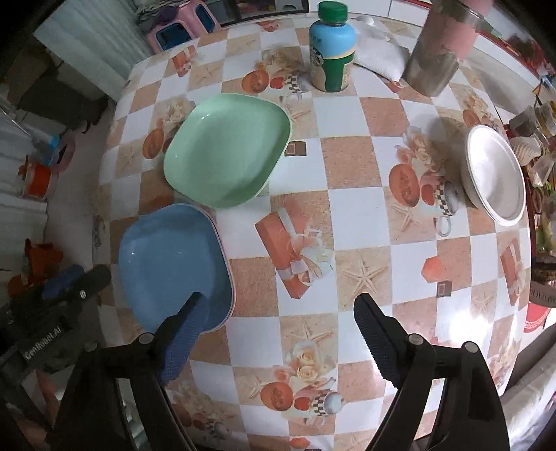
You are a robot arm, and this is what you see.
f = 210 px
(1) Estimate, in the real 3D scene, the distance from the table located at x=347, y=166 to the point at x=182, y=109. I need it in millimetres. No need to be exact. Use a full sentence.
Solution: The direct distance between the table located at x=347, y=166 and the point at x=182, y=109 works out to 246 mm.
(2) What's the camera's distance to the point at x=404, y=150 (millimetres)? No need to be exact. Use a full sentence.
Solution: The scene depth at the point at x=404, y=150 is 210 mm.
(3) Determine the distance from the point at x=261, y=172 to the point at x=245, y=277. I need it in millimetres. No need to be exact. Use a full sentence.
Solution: A straight line from the point at x=261, y=172 to the point at x=245, y=277 would be 115 mm long.
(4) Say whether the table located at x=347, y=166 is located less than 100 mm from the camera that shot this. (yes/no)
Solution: no
